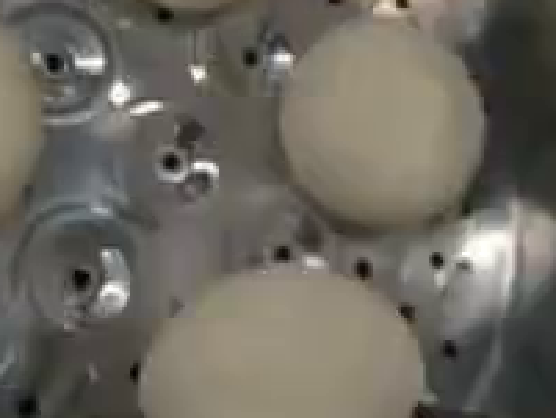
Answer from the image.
1. how far away is the spot at pixel (x=460, y=242) from the camera in this shot
Around 0.318 meters.
2. Depth reading at the spot at pixel (x=432, y=344)?
Around 0.308 meters.
3. What's the camera's distance to the spot at pixel (x=76, y=372)?
Around 0.288 meters.
4. What distance separates the spot at pixel (x=228, y=73) from the camera?
Around 0.326 meters.
5. what depth is the spot at pixel (x=29, y=1) at
Around 0.307 meters.
